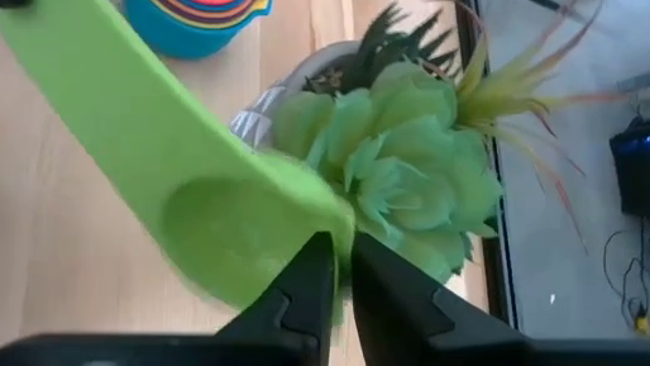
(1) Distance between the spot at pixel (486, 334) and the spot at pixel (558, 158) please
(1) 2.39 meters
(2) 1.16 meters
Solution: (1)
(2) What distance separates the spot at pixel (147, 151) from the camera?
(1) 0.07 meters
(2) 0.11 meters
Solution: (2)
(3) Now find how far the spot at pixel (529, 208) is from the spot at pixel (147, 151).
(1) 2.07 meters
(2) 4.35 meters
Solution: (1)
(4) How far from the camera would you say the spot at pixel (486, 334) is?
(1) 0.09 meters
(2) 0.06 meters
Solution: (2)
(5) What depth does the camera see the spot at pixel (612, 257) at?
(1) 15.10 meters
(2) 7.97 meters
(3) 2.22 meters
(4) 4.20 meters
Solution: (3)
